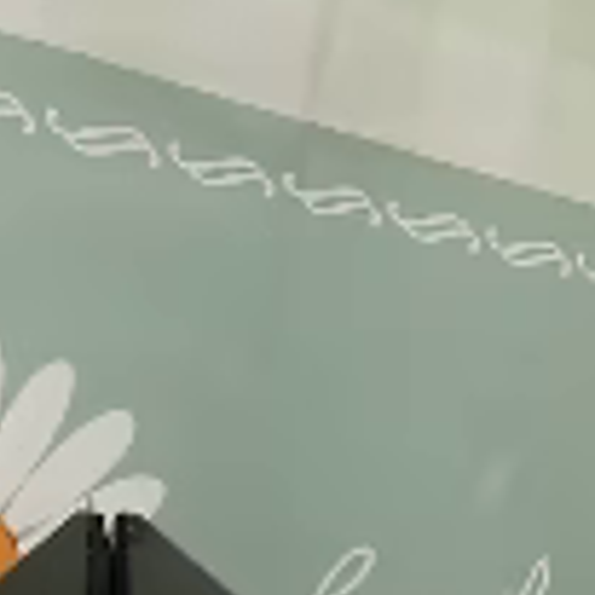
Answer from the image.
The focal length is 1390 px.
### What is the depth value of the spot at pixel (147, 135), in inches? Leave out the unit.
13.9

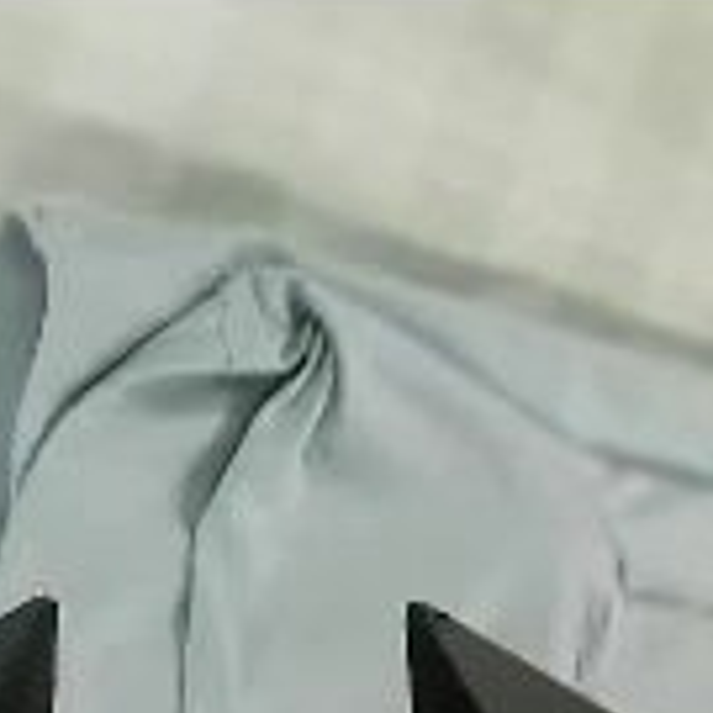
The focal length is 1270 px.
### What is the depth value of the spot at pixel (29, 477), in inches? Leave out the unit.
13.6

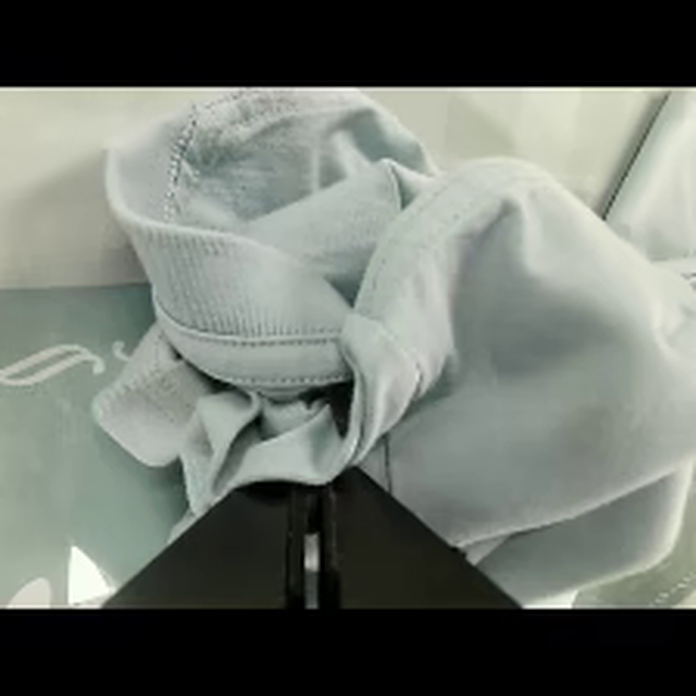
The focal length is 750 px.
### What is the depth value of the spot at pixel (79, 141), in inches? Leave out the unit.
6.9

